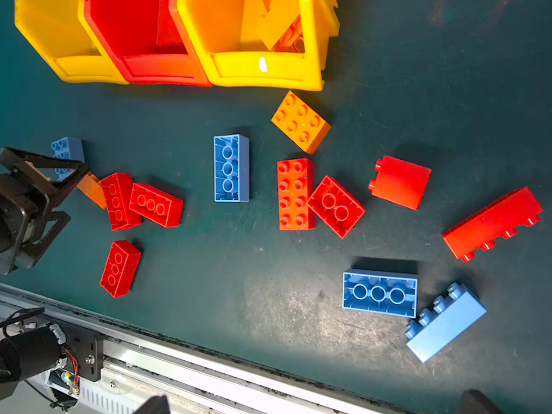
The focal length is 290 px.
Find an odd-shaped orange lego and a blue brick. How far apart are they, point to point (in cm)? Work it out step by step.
Odd-shaped orange lego: pixel (297, 119), depth ≈ 27.8 cm
Blue brick: pixel (457, 309), depth ≈ 22.7 cm
Gap across the image ≈ 20.0 cm
Depth gap = 27.8 − 22.7 = 5.1 cm
Total distance = √(gap across the image² + depth gap²) = √(20.0² + 5.1²) = 20.6 cm
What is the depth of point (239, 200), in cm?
30.7
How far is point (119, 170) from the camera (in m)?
0.396
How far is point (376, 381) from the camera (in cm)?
28.8
